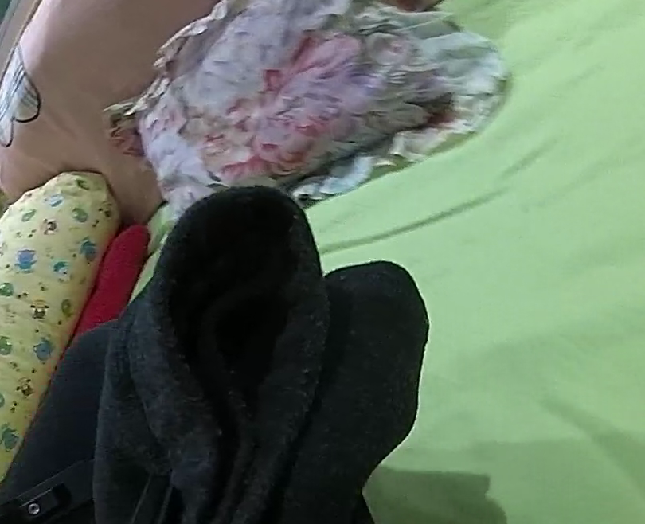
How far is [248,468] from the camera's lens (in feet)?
0.29

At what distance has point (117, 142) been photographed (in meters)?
0.67

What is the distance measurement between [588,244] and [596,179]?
47mm

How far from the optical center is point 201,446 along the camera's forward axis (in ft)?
0.29

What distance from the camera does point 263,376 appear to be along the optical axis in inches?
3.89

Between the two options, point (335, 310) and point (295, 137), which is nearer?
point (335, 310)

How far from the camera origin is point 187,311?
97 millimetres

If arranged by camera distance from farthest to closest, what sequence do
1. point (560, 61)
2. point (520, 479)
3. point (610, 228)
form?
1. point (560, 61)
2. point (610, 228)
3. point (520, 479)

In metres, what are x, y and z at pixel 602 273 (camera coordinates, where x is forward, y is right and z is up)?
(0.205, 0.132, 0.001)

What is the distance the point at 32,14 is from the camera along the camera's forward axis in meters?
0.74

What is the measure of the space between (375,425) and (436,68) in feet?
1.23

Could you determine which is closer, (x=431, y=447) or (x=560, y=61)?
(x=431, y=447)

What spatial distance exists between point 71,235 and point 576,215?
2.232ft

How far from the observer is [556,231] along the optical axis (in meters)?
0.25

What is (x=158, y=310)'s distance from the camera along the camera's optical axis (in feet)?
0.30

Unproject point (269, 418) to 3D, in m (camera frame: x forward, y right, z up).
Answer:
(0.093, -0.010, -0.031)

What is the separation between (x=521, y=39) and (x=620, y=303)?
0.28 metres

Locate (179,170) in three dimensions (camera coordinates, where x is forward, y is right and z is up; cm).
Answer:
(54.8, -16.1, 11.1)

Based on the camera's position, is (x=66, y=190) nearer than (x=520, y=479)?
No

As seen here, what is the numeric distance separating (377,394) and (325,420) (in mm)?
12

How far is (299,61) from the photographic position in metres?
0.43

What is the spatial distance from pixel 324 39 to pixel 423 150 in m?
0.14

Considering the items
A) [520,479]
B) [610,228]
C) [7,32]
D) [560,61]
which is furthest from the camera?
[7,32]
